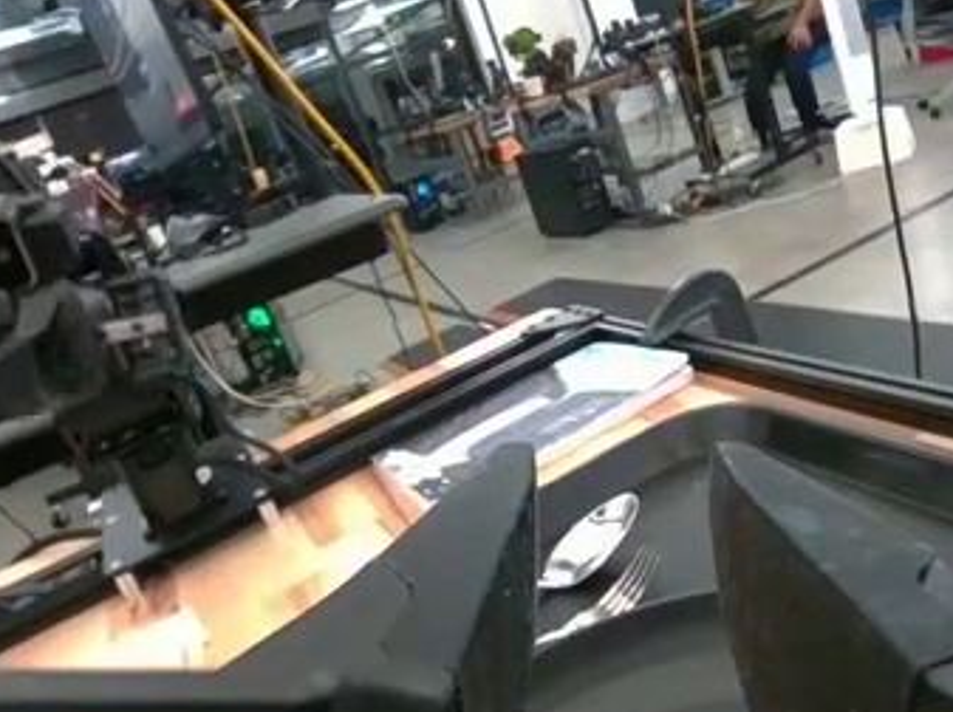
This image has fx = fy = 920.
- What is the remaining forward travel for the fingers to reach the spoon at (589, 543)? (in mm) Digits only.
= 322
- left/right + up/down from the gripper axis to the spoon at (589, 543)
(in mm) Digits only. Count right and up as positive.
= [13, -231]
